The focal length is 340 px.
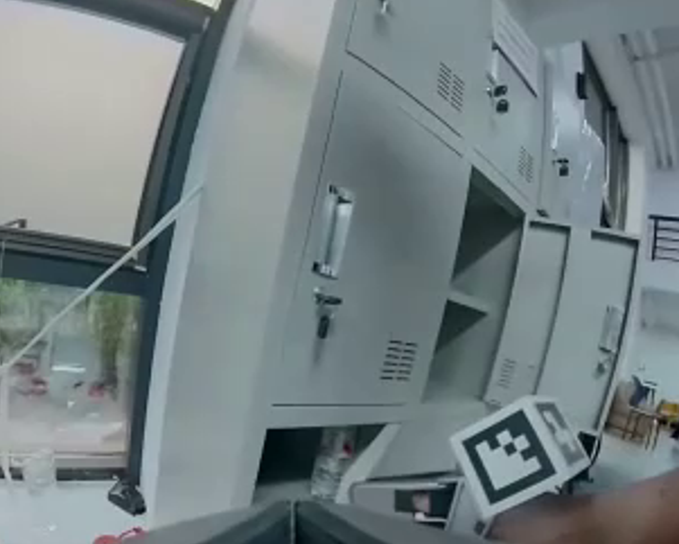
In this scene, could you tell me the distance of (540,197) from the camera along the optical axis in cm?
77.4

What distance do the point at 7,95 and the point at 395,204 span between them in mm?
1152

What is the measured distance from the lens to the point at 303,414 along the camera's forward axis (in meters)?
0.400

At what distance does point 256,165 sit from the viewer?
1.488 ft

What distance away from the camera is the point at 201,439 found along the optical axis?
17.03 inches

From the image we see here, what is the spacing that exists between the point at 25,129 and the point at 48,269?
45.6cm

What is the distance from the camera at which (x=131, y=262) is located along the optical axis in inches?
33.82

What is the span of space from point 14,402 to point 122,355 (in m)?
0.401

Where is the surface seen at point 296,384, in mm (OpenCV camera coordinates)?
(-50, 135, 391)

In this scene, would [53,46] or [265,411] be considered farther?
[53,46]

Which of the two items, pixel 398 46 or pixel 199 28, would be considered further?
pixel 199 28

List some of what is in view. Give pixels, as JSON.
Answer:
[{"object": "window", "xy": [14, 204]}]

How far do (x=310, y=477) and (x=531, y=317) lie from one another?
0.580 metres

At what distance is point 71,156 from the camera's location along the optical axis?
82.9 cm

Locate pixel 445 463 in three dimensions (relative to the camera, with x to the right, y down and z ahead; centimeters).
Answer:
(23.2, 38.8, 63.3)

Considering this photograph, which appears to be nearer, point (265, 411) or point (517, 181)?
point (265, 411)

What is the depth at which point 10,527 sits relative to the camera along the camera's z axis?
44.6 cm

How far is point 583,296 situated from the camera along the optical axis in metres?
0.660
